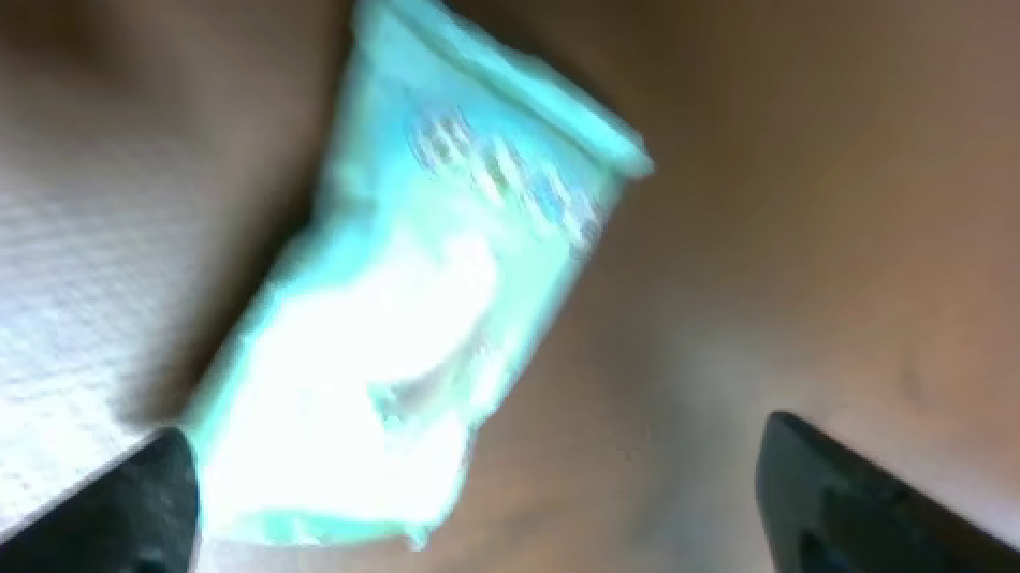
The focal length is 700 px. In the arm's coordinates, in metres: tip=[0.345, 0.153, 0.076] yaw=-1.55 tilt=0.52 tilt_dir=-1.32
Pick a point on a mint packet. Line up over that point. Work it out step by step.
Mint packet: pixel (482, 162)
Going straight down, the gripper lands at: (306, 296)
Error right in the picture ≈ 0.045 m
Error up in the picture ≈ 0.027 m
Picture right, in the arm's axes = (cos(yaw), sin(yaw)) = (cos(-1.55), sin(-1.55)) = (0.021, -1.000)
Picture up, in the arm's axes = (-sin(yaw), cos(yaw)) = (1.000, 0.021)
Move = error right × picture right + error up × picture up = 0.045 × (0.021, -1.000) + 0.027 × (1.000, 0.021) = (0.028, -0.044) m
Target = tip + move = (0.345, 0.153) + (0.028, -0.044) = (0.373, 0.109) m
Length of the move = √(0.028² + (-0.044)²) = 0.052 m
Lined up before moving (within 0.02 m)? 0.052 ≥ 0.02, so no
